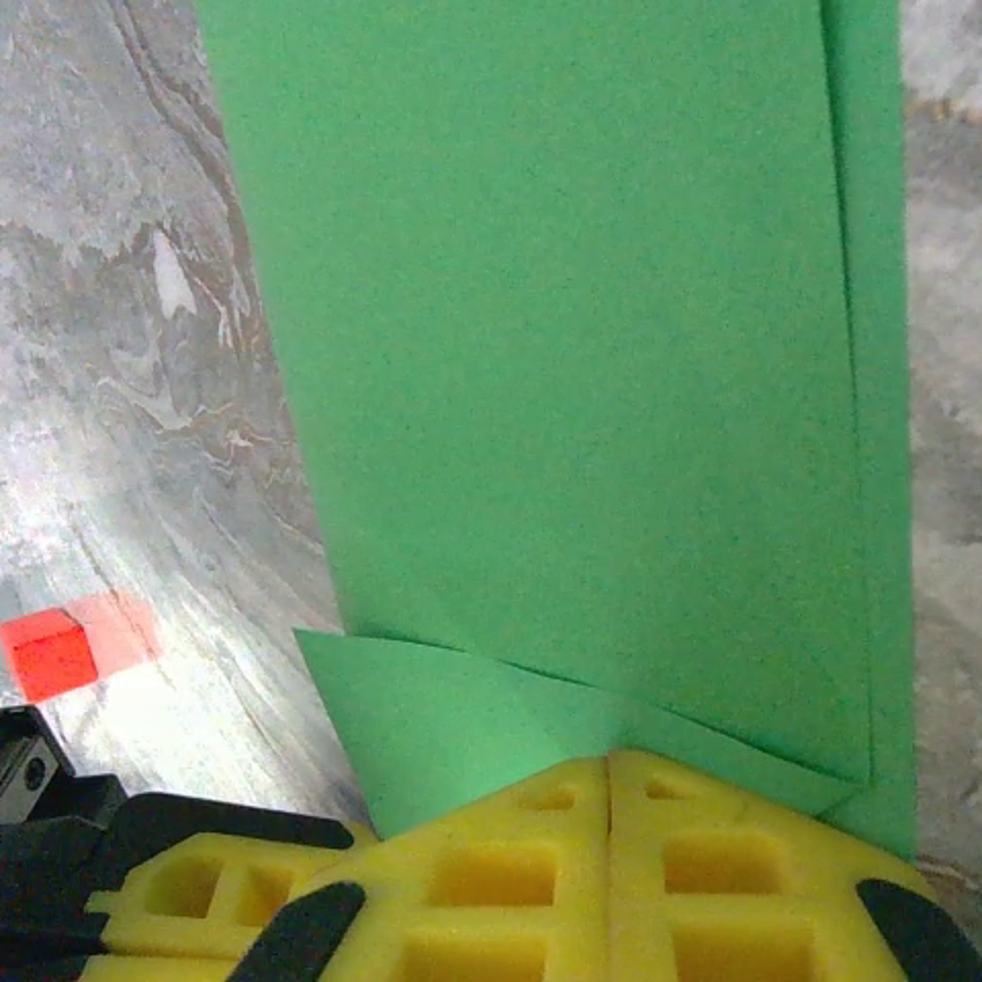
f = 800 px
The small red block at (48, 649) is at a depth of 0.381 m.
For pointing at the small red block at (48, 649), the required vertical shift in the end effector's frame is down.
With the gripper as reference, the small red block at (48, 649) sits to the left.
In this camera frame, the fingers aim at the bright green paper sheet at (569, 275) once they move up.
